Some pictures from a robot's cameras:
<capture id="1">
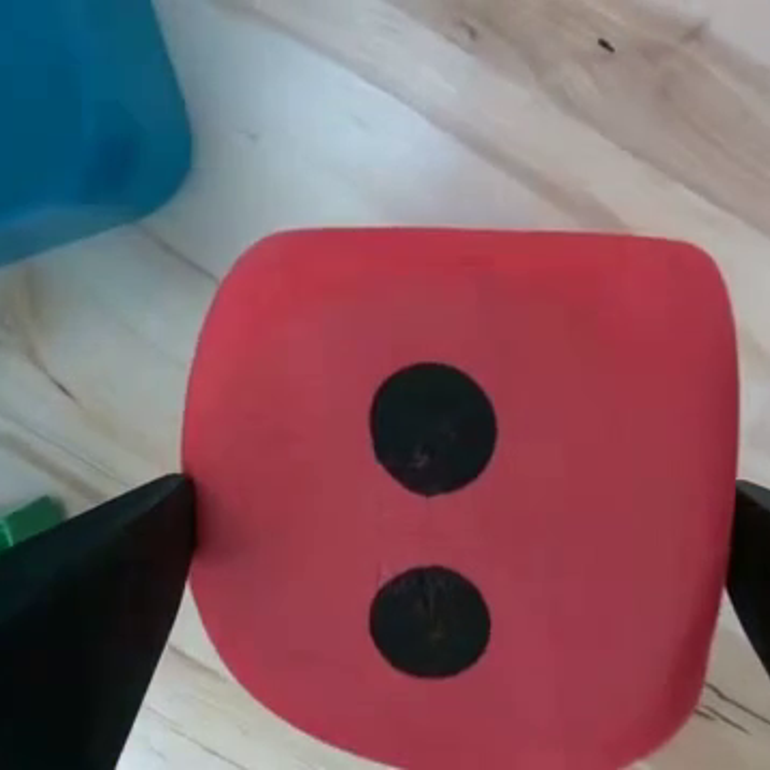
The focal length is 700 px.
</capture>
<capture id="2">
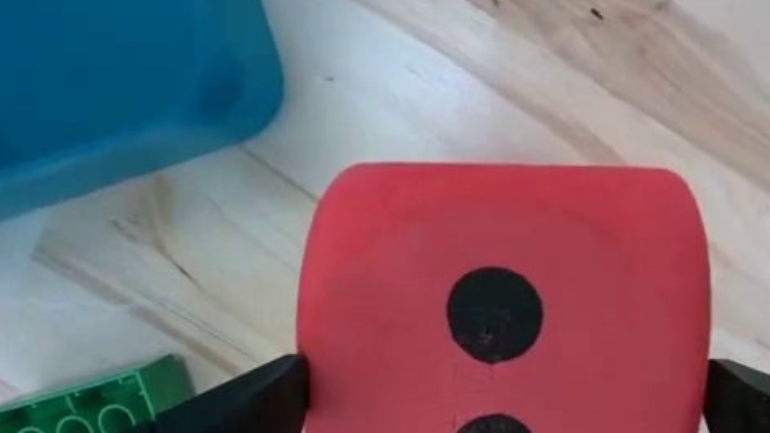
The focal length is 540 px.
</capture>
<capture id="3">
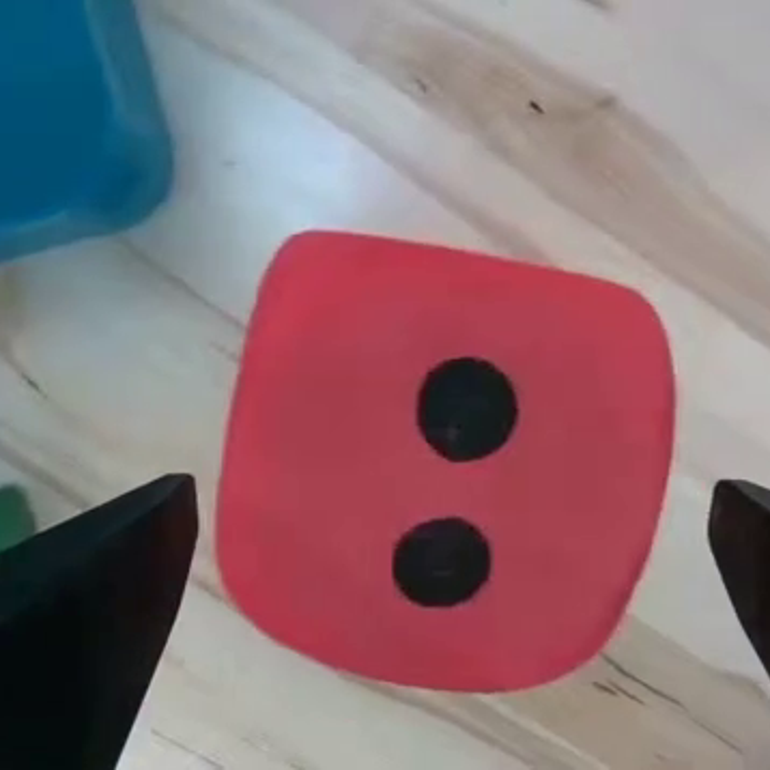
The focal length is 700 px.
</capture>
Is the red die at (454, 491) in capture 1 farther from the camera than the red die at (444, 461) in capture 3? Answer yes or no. no
